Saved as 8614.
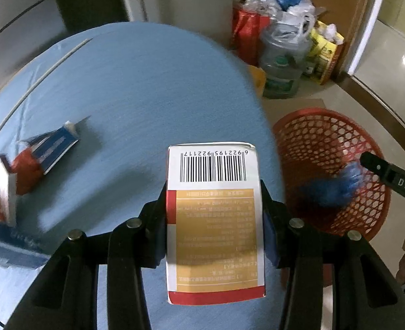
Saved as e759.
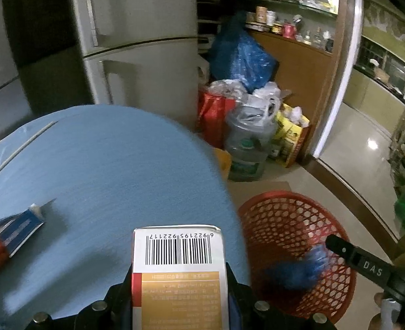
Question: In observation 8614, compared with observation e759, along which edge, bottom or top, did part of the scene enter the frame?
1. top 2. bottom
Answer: 2.

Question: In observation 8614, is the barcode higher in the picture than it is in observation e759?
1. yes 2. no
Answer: 1.

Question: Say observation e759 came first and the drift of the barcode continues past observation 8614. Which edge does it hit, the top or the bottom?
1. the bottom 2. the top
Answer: 2.

